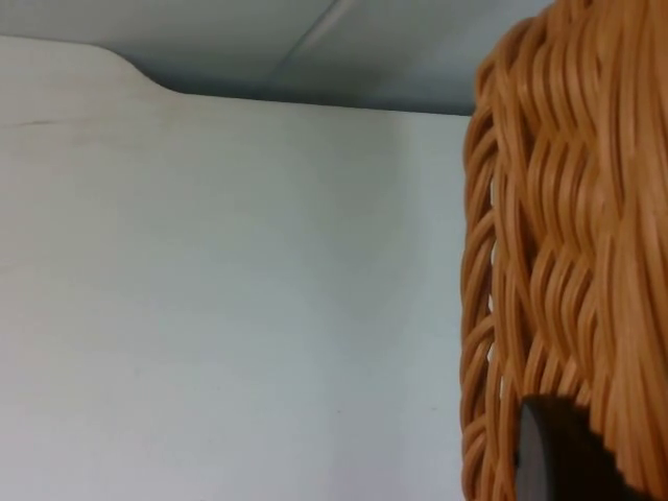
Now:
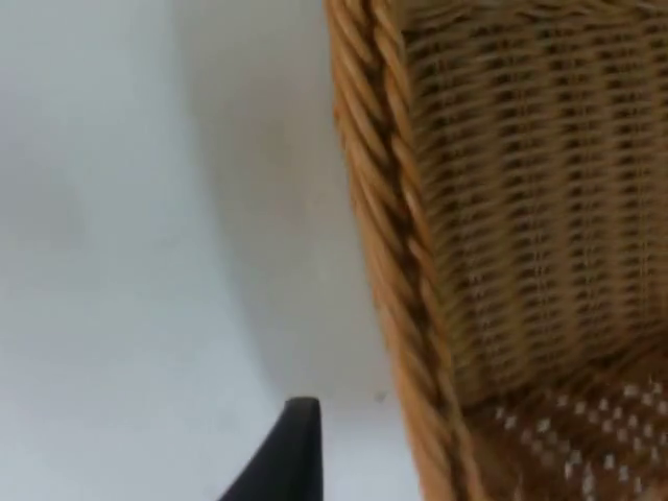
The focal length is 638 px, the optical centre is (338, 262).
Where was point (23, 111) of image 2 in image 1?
[41, 328]
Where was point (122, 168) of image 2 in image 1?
[80, 359]
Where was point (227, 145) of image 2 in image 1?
[133, 353]
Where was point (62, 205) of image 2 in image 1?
[47, 372]
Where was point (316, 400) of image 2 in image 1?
on the gripper
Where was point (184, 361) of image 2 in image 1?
[87, 460]
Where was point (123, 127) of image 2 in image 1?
[85, 340]
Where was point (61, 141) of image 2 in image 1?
[54, 343]
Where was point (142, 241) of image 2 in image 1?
[80, 395]
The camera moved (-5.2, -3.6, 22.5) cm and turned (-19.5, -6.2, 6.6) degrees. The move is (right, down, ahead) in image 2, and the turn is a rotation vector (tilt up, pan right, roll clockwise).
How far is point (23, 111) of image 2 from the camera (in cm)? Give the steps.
Same point in image 1: (41, 328)
Lens distortion: small
With the camera's turn undone = (41, 328) rotated by (19.5, 6.2, -6.6) degrees = (115, 139)
Shift in x = 115 - 23 = 92 px
Pixels from centre = 115 - 338 = -223 px
Depth = (focal length * move right - pixels from centre * move ahead) / shift = (638 * (-5.2) - (-223) * 22.5) / 92 = (-3317.6 - (-5017.5)) / 92 = 1699.9 / 92 = 18.5 cm
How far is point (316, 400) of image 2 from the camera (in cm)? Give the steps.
Same point in image 1: it moves with the camera, so can't triangulate
Depth ≈ 14.6 cm
